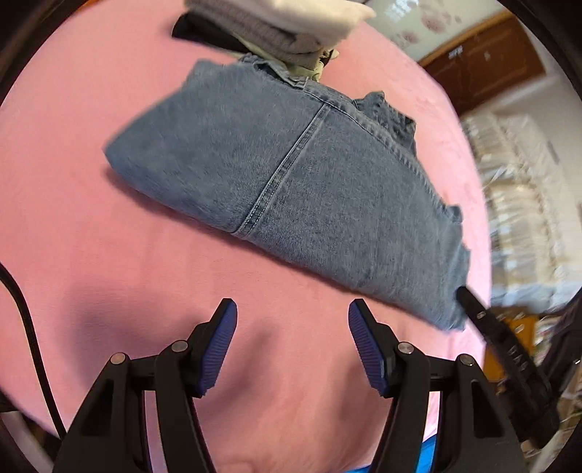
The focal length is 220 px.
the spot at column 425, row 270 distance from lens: 11.6 in
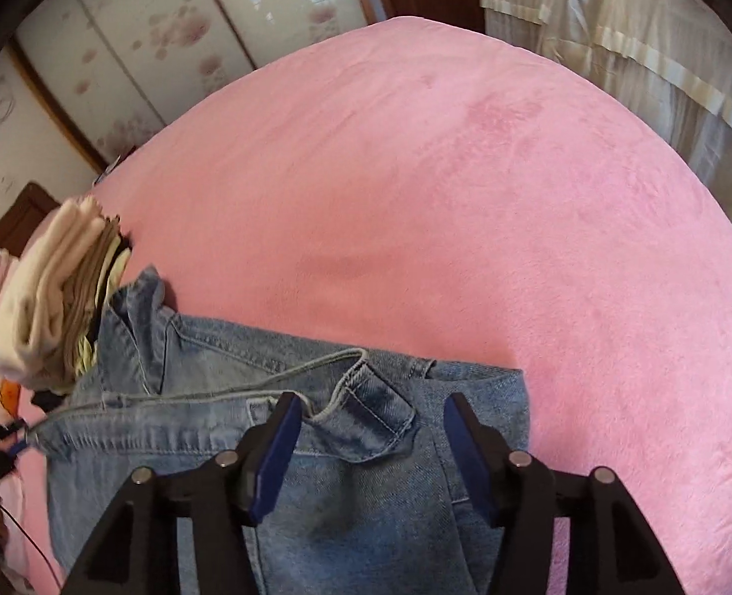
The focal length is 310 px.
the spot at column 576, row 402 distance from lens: 4.9 in
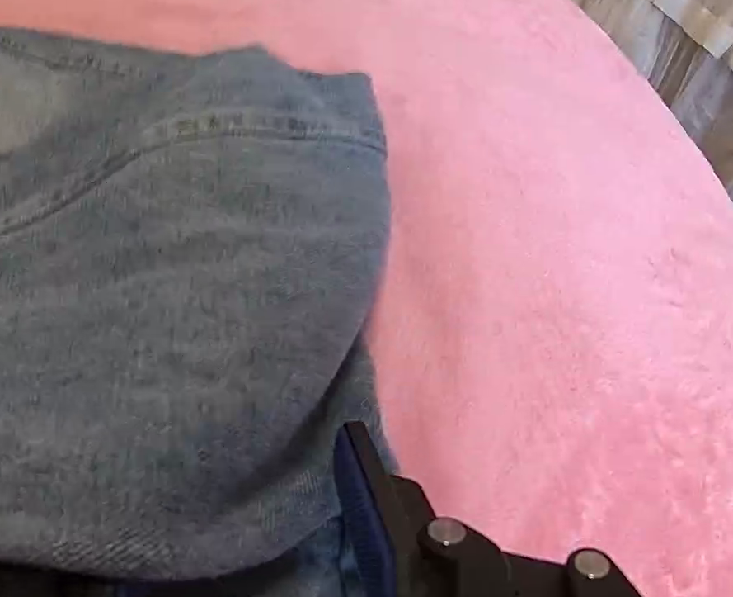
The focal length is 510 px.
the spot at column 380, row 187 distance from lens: 7.4 in
